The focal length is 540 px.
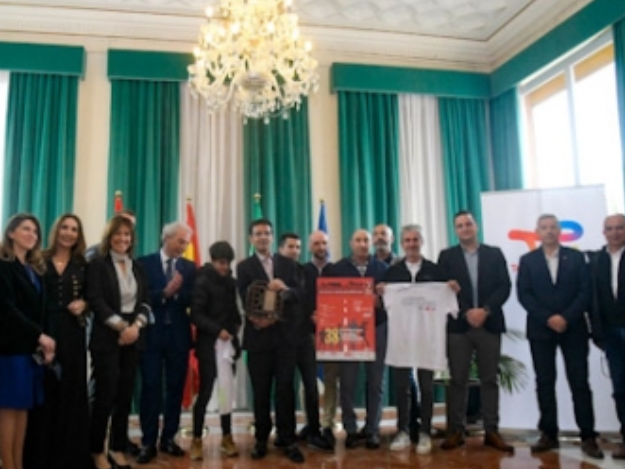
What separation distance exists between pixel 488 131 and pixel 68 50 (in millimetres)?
4894

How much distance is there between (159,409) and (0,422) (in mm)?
1140

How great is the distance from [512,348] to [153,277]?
3.10 metres

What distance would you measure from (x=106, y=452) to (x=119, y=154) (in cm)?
339

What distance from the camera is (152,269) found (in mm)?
3603

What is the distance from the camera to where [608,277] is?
389 cm

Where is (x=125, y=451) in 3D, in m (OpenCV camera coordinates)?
(-1.17, 1.34, 3.14)

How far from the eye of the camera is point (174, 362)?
348 cm

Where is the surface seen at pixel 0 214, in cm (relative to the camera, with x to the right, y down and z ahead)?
(-321, -20, 519)

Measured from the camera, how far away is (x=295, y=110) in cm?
620

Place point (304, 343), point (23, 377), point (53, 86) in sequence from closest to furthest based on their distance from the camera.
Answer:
point (23, 377) < point (304, 343) < point (53, 86)

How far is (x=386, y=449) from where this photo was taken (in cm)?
375

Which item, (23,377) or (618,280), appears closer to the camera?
(23,377)

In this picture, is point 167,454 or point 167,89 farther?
point 167,89

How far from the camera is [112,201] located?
5498mm

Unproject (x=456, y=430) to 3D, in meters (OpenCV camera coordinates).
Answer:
(0.98, 1.38, 3.85)

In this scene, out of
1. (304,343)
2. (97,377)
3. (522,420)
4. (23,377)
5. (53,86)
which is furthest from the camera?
(53,86)

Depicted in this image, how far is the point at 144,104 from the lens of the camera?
5.71 meters

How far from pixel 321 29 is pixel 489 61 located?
2.14 meters

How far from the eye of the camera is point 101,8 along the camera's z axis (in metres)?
5.63

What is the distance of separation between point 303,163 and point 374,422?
3.12 m

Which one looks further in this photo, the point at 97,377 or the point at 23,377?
the point at 97,377

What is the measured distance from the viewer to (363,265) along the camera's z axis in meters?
4.06
